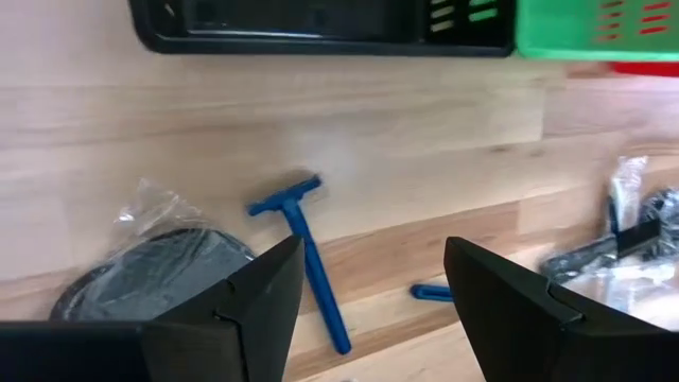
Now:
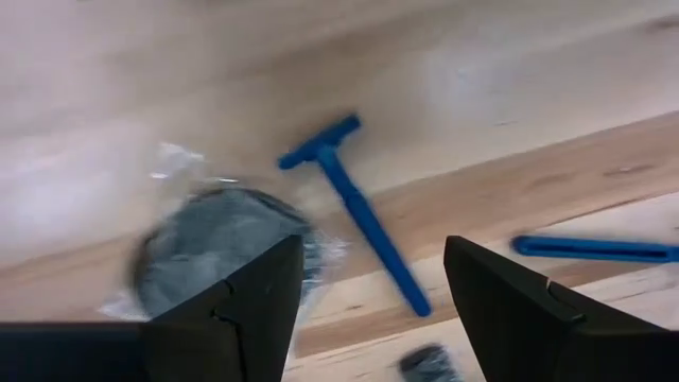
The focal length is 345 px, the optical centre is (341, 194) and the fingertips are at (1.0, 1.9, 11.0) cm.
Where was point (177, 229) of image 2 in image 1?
[131, 266]
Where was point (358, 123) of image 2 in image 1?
[319, 183]
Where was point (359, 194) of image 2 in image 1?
[312, 242]
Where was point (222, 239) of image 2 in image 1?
[182, 275]
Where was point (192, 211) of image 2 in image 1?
[153, 248]
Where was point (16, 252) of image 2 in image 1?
out of view
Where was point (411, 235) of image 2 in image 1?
[342, 281]
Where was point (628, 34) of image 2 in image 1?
[482, 152]
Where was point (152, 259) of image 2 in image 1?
[94, 296]
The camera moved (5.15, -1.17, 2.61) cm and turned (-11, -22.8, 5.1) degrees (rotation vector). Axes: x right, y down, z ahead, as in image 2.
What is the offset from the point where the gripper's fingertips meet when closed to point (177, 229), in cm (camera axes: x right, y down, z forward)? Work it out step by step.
In image 1: (131, 266)
Lens distortion: small
Without the rotation = (131, 266) rotated by (11, 22.8, -5.1) degrees = (295, 203)
Disparity in x = 295 - 177 = 118 px
Pixels from centre = 295 - 341 = -46 px
Depth = (focal length × move right - pixels from centre × move ahead) / disparity = (345 × 5.15 - (-46) × 2.61) / 118 = (1776.75 - (-120.06)) / 118 = 1896.81 / 118 = 16.1 cm
Right of the camera = (x - centre x) × depth / focal length = (177 - 341) × 16.1 / 345 = -7.7 cm
Down from the camera = (y - centre y) × depth / focal length = (229 - 194) × 16.1 / 345 = 1.6 cm
Offset = (right, down, depth) - fingertips = (-7.7, 1.6, 16.1) - (1.0, 1.9, 11.0) = (-8.7, -0.3, 5.1) cm
Would closing now pinch that exact spot? no
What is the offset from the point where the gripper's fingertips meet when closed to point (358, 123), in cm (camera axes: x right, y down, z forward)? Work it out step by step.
In image 1: (319, 183)
Lens distortion: small
Without the rotation = (319, 183) rotated by (11, 22.8, -5.1) degrees = (458, 108)
Disparity in x = 458 - 358 = 100 px
Pixels from centre = 458 - 341 = 117 px
Depth = (focal length × move right - pixels from centre × move ahead) / disparity = (345 × 5.15 - 117 × 2.61) / 100 = (1776.75 - 305.37) / 100 = 1471.38 / 100 = 14.7 cm
Right of the camera = (x - centre x) × depth / focal length = (358 - 341) × 14.7 / 345 = 0.7 cm
Down from the camera = (y - centre y) × depth / focal length = (123 - 194) × 14.7 / 345 = -3.0 cm
Offset = (right, down, depth) - fingertips = (0.7, -3.0, 14.7) - (1.0, 1.9, 11.0) = (-0.3, -4.9, 3.7) cm
Would closing now pinch that exact spot? no
